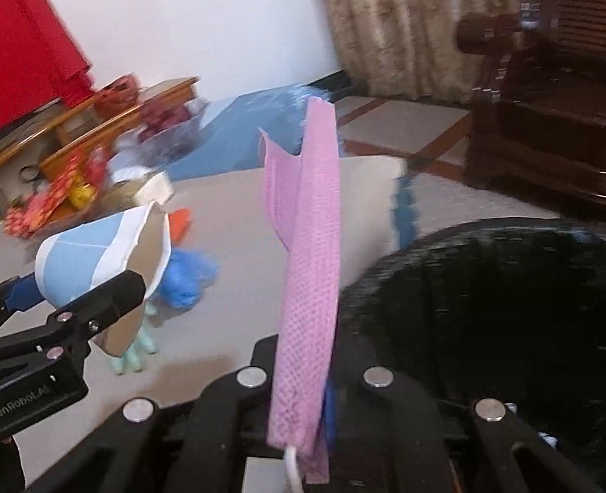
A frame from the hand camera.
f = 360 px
<question>Camera distance of the table near column 229, row 305?</question>
<answer>0.378 m</answer>
<question>From this vantage point, how far off is the spot at pixel column 92, row 138?</question>
<answer>1.285 m</answer>
<question>What's farther from the viewpoint: the spot at pixel column 319, row 349 or the spot at pixel column 486, row 292?</question>
<answer>The spot at pixel column 486, row 292</answer>
<question>5 m — is the spot at pixel column 255, row 76 closer than that to the camera? (yes/no)</question>
<answer>Yes</answer>
<question>Based on this photo, what's the distance between the spot at pixel column 178, row 298 and the table near column 229, row 305?</question>
<answer>0.057 m</answer>
